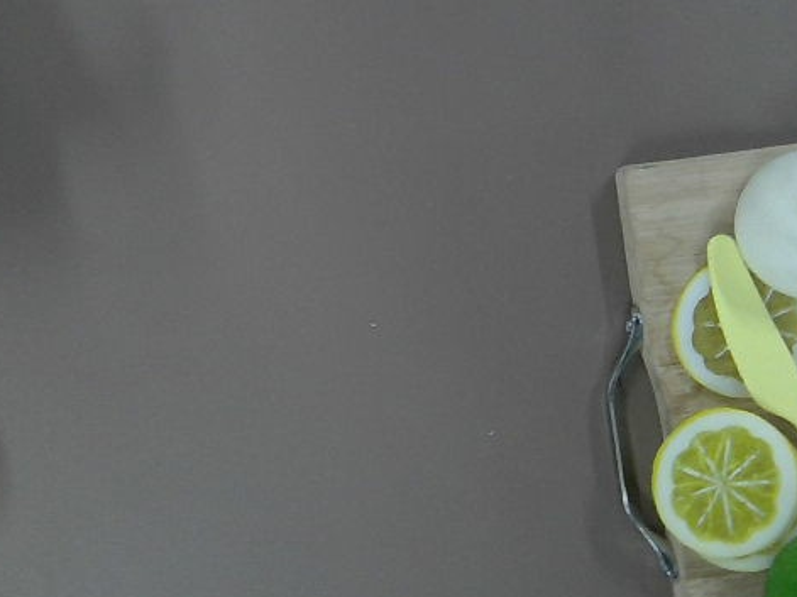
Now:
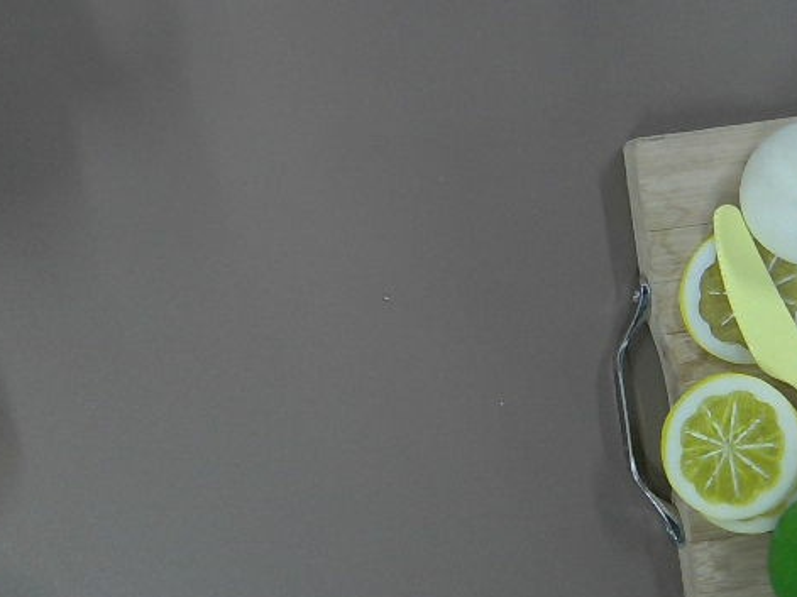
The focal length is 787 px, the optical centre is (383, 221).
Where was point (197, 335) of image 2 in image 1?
[182, 363]
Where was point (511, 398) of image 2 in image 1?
[501, 429]
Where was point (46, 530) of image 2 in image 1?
[32, 557]
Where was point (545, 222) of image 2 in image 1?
[536, 250]
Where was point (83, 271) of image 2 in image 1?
[69, 298]
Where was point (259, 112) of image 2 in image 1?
[245, 138]
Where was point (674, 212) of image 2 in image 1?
[666, 241]
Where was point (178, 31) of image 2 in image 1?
[163, 55]
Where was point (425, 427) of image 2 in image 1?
[413, 457]
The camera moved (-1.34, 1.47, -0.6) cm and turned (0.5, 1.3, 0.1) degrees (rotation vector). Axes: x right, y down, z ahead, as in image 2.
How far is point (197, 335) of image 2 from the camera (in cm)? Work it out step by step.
Match in image 1: (182, 363)
Lens distortion: small
Corrected for the turn = (182, 363) rotated by (-0.5, -1.3, -0.1) degrees = (163, 371)
Disparity in y = 371 − 335 = 36 px
Pixels from centre = 371 − 221 = 150 px
Depth = (focal length × move down − pixels from centre × move ahead) / disparity = (787 × 1.47 − 150 × (-0.6)) / 36 = (1156.89 − (-90)) / 36 = 1246.89 / 36 = 34.6 cm
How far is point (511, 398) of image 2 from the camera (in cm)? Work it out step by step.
Match in image 1: (501, 429)
Lens distortion: small
Corrected for the turn = (501, 429) rotated by (-0.5, -1.3, -0.1) degrees = (483, 436)
Disparity in y = 436 − 398 = 38 px
Pixels from centre = 436 − 221 = 215 px
Depth = (focal length × move down − pixels from centre × move ahead) / disparity = (787 × 1.47 − 215 × (-0.6)) / 38 = (1156.89 − (-129)) / 38 = 1285.89 / 38 = 33.8 cm
